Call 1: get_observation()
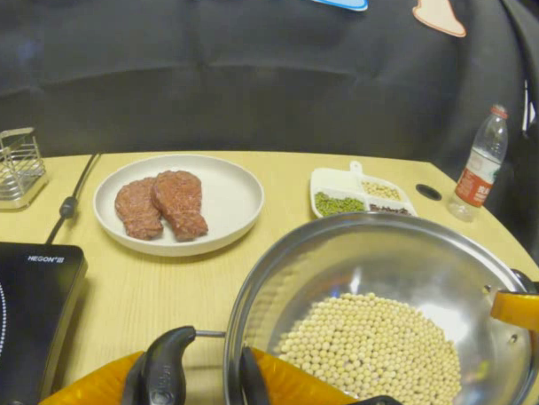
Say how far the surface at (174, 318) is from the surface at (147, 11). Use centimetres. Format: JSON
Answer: {"estimate_cm": 54.7}
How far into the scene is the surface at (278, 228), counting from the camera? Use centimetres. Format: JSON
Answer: {"estimate_cm": 35.3}
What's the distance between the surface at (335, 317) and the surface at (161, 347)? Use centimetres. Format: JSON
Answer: {"estimate_cm": 15.7}
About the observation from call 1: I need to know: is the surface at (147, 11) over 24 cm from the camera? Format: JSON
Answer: {"estimate": true}
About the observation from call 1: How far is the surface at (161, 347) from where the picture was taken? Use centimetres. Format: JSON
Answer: {"estimate_cm": 11.1}
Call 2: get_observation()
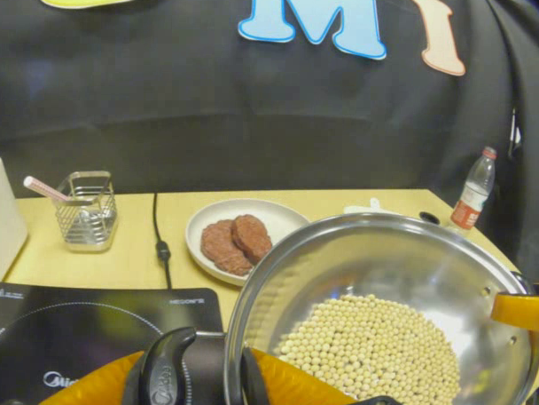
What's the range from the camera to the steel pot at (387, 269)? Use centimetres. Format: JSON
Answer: {"estimate_cm": 25.7}
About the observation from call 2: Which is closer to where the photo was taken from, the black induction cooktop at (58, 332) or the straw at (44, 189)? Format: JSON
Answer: {"estimate": "black induction cooktop"}
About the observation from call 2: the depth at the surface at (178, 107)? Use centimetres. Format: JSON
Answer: {"estimate_cm": 52.8}
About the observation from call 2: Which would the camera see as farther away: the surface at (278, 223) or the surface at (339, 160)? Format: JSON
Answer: {"estimate": "surface at (339, 160)"}
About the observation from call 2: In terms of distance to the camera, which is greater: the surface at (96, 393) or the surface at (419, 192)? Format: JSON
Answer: {"estimate": "surface at (419, 192)"}
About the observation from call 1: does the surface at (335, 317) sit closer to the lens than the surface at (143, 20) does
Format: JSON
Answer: {"estimate": true}
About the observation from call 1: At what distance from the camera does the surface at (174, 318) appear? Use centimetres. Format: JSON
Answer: {"estimate_cm": 21.7}
